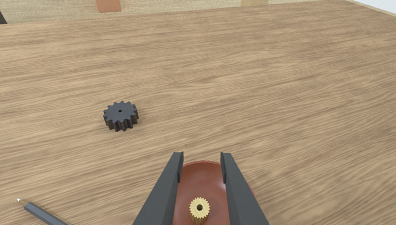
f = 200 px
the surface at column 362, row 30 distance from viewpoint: 72 centimeters.
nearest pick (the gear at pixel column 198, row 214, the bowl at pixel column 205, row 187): The gear.
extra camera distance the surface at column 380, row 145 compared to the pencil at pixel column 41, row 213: 11 centimeters.
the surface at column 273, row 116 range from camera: 37 centimeters.
